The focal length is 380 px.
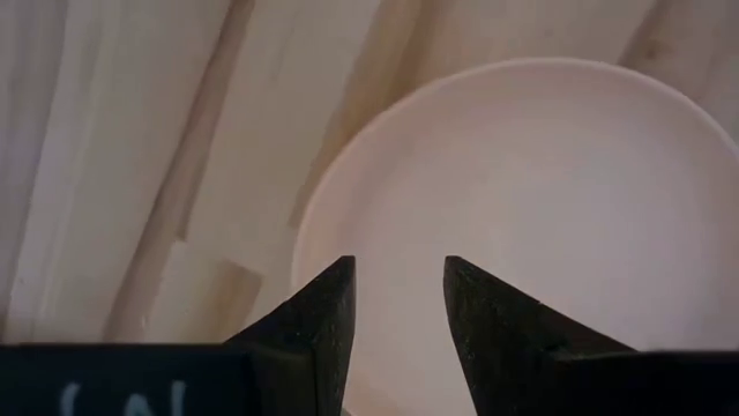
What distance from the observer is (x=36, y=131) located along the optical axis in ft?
0.520

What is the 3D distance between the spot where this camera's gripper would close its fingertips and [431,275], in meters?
0.069

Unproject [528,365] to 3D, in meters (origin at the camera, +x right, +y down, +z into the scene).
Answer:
(0.026, 0.026, 0.062)

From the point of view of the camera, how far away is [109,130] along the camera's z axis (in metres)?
0.158

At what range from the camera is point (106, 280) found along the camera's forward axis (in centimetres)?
18.0

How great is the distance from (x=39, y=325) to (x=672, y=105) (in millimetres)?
311

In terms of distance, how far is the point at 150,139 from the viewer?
159mm

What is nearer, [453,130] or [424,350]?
[453,130]

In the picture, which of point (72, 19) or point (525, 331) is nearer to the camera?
point (525, 331)

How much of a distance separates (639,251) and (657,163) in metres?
0.041

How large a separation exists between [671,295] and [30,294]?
31.2cm

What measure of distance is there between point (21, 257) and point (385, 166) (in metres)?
0.179

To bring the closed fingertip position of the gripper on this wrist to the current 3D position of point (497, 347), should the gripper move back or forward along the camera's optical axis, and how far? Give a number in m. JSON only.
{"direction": "back", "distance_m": 0.037}

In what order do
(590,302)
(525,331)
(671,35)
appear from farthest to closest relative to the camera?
1. (590,302)
2. (671,35)
3. (525,331)

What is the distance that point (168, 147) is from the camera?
0.523ft

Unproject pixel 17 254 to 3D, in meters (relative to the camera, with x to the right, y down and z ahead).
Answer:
(-0.169, 0.021, 0.176)

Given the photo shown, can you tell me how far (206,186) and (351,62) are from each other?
8.2 centimetres

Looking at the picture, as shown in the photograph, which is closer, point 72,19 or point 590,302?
point 72,19

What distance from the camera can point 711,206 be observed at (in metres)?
0.163

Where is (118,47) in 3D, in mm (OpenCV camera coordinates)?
(-102, -65, 148)

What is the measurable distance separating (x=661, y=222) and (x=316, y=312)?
170 mm

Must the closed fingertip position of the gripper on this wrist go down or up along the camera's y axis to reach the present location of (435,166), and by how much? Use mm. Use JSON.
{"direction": "up", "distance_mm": 38}

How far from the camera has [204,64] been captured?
0.149 meters

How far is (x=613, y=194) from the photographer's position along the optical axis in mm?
162

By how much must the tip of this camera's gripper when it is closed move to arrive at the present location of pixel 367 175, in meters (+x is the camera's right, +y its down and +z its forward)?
(-0.012, -0.035, 0.052)

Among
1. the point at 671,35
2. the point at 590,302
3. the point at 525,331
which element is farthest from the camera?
the point at 590,302

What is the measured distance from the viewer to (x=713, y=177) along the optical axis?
6.27 inches
